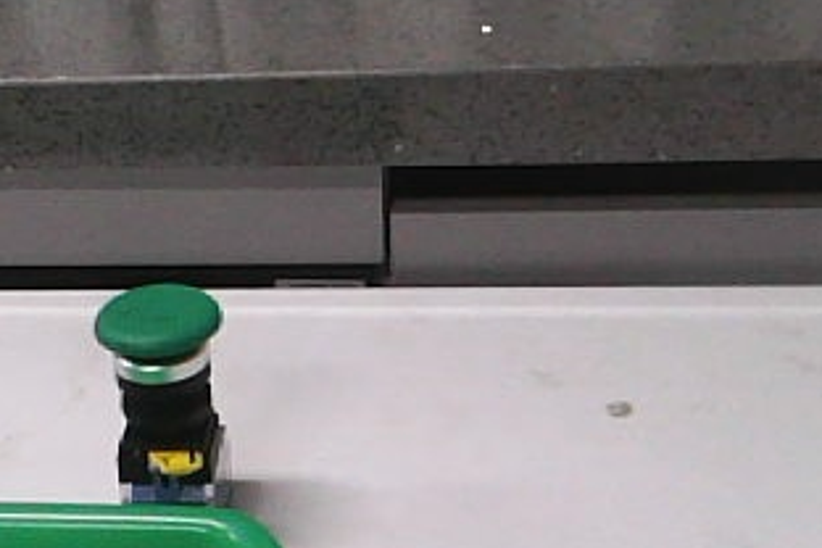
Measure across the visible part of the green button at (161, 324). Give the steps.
True span ≈ 3.7 cm
Endpoints: (96, 324), (219, 324)
Span in pixels = 219 - 96 = 123 px
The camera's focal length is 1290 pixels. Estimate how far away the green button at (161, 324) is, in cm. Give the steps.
Distance = focal length · true span / span in pixels = 1290 · 3.7 / 123 = 38.8 cm
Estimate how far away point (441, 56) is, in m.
0.518
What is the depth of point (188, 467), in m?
0.392
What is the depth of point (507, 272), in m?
0.555
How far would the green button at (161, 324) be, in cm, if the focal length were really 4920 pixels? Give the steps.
Distance = focal length · true span / span in pixels = 4920 · 3.7 / 123 = 148.0 cm
